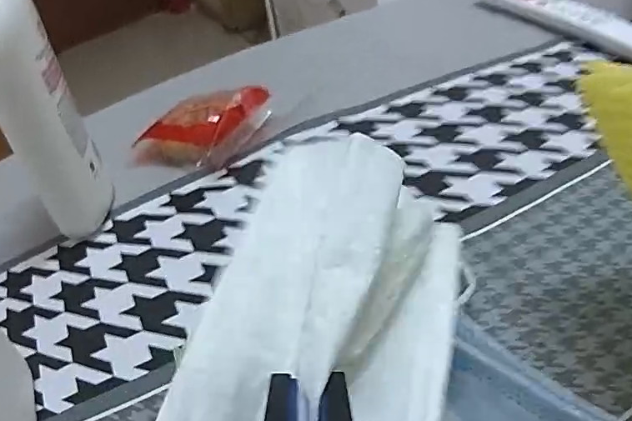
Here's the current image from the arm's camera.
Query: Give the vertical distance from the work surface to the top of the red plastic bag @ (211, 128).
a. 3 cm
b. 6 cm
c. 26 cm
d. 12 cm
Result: a
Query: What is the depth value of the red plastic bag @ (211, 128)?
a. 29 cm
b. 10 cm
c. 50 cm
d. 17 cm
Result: a
